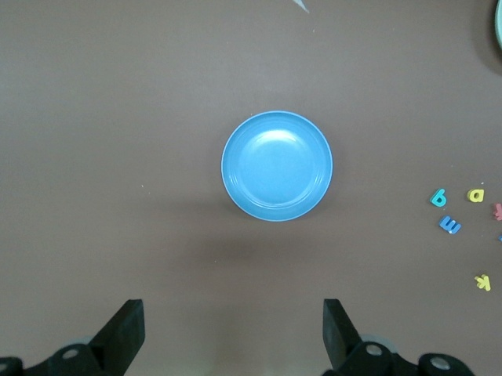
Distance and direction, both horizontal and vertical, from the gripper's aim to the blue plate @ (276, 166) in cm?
5.2 to the right, 7.3 up

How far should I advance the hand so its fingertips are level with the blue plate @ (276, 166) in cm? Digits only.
40.1

